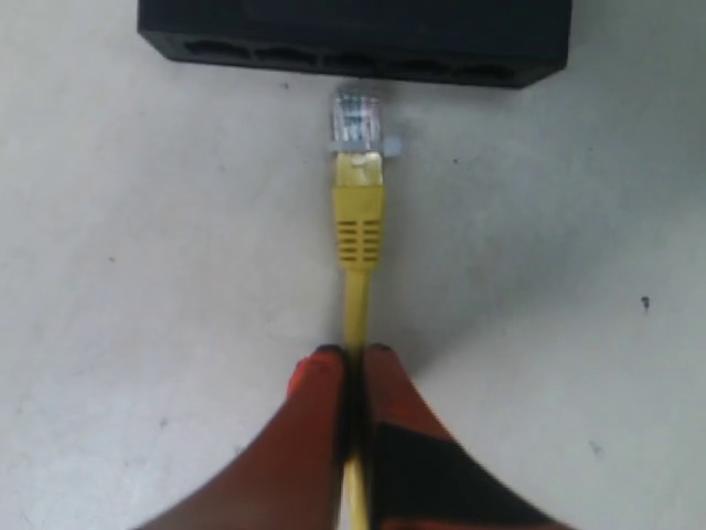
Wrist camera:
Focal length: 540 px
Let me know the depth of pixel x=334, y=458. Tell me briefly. Approximately 7.8 cm.
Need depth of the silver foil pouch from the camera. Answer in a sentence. I can't tell, because I don't see any silver foil pouch.
